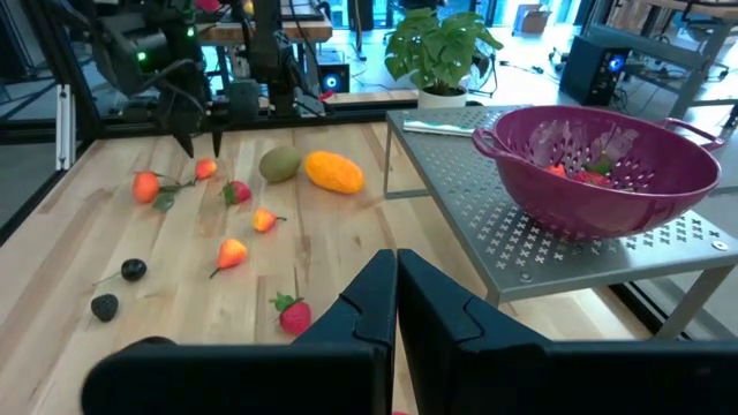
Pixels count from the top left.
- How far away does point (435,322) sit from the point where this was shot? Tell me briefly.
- Its depth is about 68 mm.
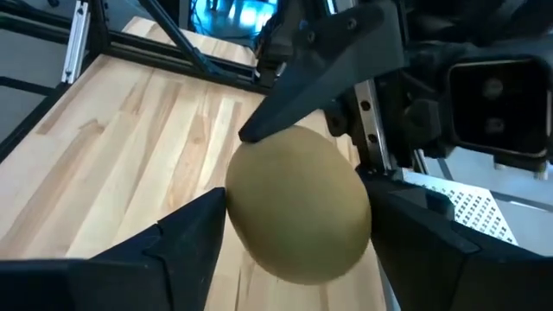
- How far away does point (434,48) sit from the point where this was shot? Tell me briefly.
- Its depth is about 143 mm.
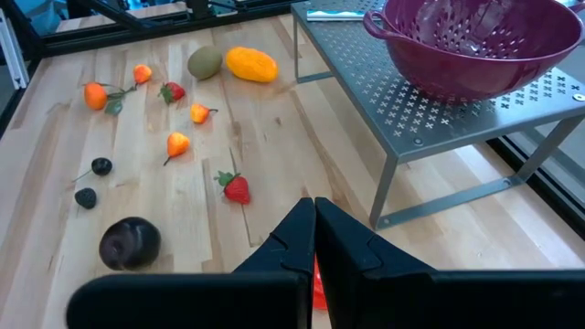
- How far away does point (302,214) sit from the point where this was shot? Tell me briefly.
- Its depth is about 89 mm.
